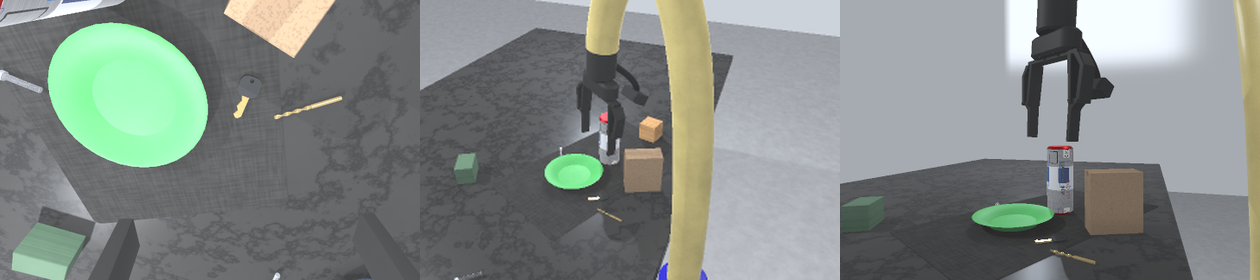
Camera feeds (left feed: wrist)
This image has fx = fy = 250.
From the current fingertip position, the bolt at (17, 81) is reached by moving 20.1 centimeters left, 1.9 centimeters up and 15.5 centimeters forward.
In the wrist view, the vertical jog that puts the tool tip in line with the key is 0.8 centimeters up.
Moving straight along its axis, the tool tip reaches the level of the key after 14.9 centimeters.
